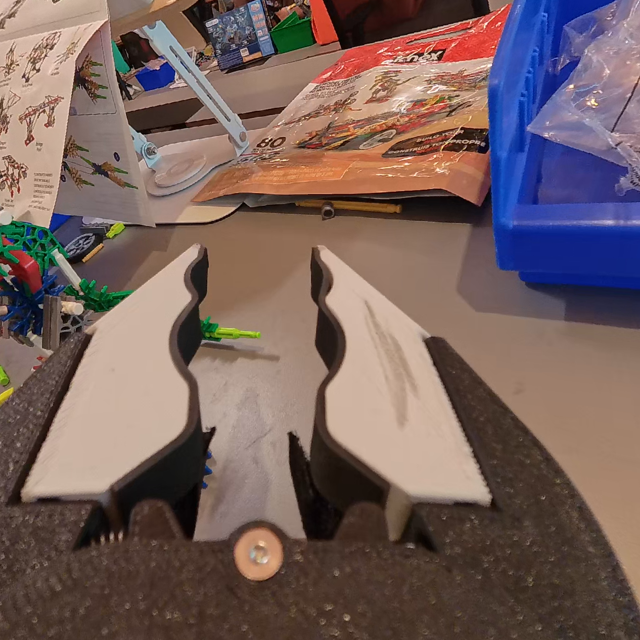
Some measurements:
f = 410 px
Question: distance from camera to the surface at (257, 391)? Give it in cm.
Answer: The surface at (257, 391) sits about 21.5 centimeters away.

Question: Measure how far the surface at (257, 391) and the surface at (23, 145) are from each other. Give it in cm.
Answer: Straight line: 24.1 centimeters.

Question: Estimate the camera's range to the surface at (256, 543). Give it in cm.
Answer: Depth: 5.5 centimeters.

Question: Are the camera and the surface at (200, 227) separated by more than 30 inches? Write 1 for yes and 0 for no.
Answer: 0

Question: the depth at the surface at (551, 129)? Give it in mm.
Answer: About 201 millimeters.

